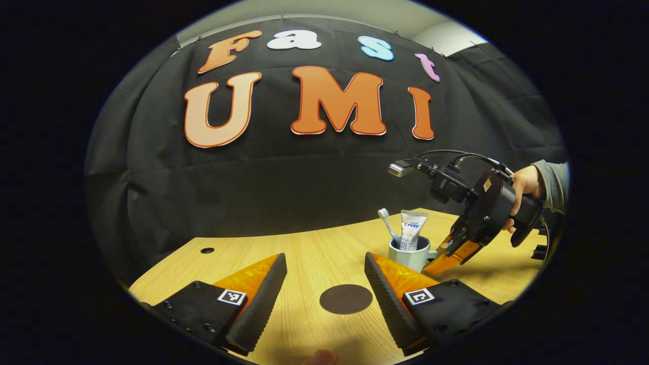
### What depth does the camera see pixel (212,229) at? Answer in metres.
0.50 meters

### What distance is pixel (391,226) from the camera at? Answer in metres.
0.59 meters

### Identify whichever of pixel (236,109) and pixel (456,212) lies farther from the camera.
pixel (456,212)

### How do pixel (399,279) and pixel (398,185) compare, which is closer to the camera?
pixel (399,279)

### How far is pixel (430,97) away from pixel (398,185)? Answer in metres.
0.59 meters

### Please determine how far apart pixel (212,229) and pixel (236,109) are. Answer in metres.
0.50 meters

### How far does pixel (456,212) sit from pixel (399,279)? Answer in metres.
0.99 meters

### Checking: how far is pixel (430,97) from my camera right now? Answer in metres.
0.61 meters

